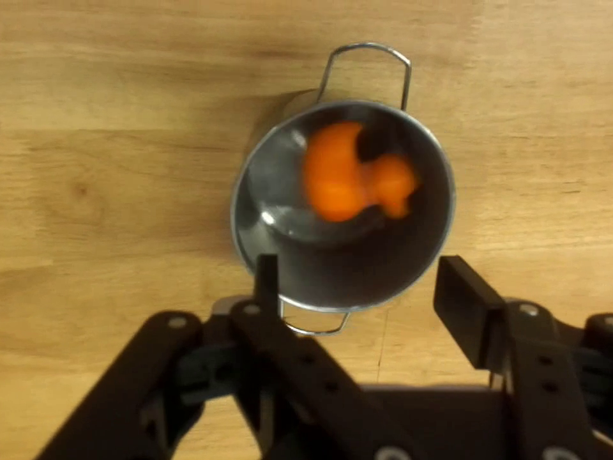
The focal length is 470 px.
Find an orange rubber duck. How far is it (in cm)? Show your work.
Pixel: (348, 184)
Opposite edges: (303, 173), (411, 168)
Span in pixels = sqrt((411 - 303)^2 + (173 - 168)^2) = 108 px
Real span ≈ 5.4 cm
Depth = focal length * real span / span in pixels = 470 * 5.4 / 108 = 23.5 cm
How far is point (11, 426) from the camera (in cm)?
30.5
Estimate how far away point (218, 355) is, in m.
0.114
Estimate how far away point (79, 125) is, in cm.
23.7
